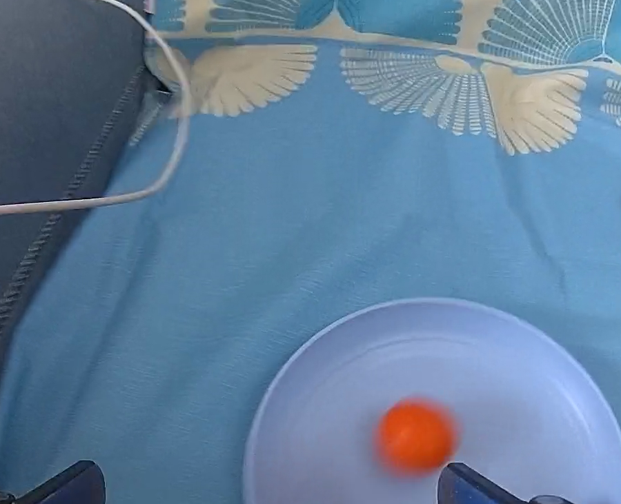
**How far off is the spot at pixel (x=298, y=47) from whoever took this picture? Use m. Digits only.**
0.524

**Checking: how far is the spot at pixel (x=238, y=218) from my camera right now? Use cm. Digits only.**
35.8

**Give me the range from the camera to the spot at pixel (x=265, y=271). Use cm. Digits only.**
32.3

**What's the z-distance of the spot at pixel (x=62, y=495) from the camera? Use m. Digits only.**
0.099

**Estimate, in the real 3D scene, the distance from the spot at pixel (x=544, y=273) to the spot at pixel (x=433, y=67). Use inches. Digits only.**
10.5

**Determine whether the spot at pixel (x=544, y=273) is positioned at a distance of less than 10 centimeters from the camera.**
no

